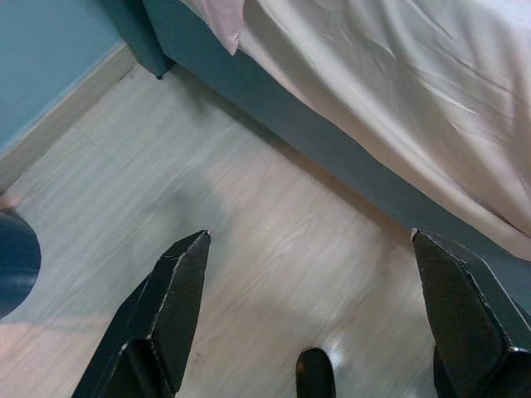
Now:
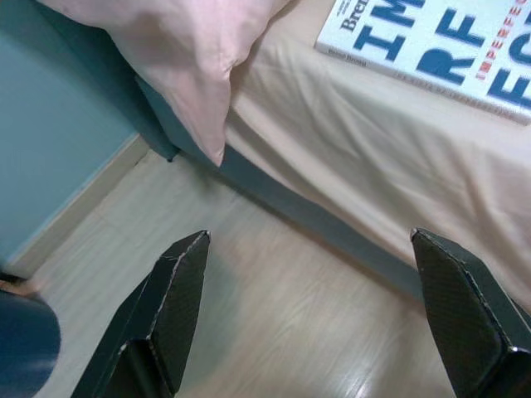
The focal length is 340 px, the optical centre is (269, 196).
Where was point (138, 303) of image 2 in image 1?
on the gripper
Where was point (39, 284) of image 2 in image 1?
[15, 200]
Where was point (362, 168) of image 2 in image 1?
[394, 69]
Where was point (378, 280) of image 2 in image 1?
[371, 215]
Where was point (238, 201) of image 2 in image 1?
[233, 126]
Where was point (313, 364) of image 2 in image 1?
[300, 291]
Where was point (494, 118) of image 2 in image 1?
out of view
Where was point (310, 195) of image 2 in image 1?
[325, 106]
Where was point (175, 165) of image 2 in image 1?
[165, 83]
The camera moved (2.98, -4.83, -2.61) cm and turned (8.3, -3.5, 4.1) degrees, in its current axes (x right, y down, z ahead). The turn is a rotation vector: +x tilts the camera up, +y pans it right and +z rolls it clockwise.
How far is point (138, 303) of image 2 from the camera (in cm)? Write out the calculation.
Same point in image 1: it moves with the camera, so can't triangulate
Depth ≈ 7.4 cm
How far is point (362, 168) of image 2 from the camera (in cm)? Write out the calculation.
Same point in image 1: (394, 69)
Lens distortion: small
With the camera's turn undone = (394, 69) rotated by (-8.3, 3.5, -4.1) degrees = (404, 111)
Parallax in y = 111 - 168 = -57 px
Pixels from centre = 111 - 196 = -85 px
Depth = (focal length × move down - pixels from centre × move ahead) / parallax = (340 × (-4.83) - (-85) × (-2.61)) / (-57) = (-1642.2 - 221.85) / (-57) = -1864.05 / (-57) = 32.7 cm
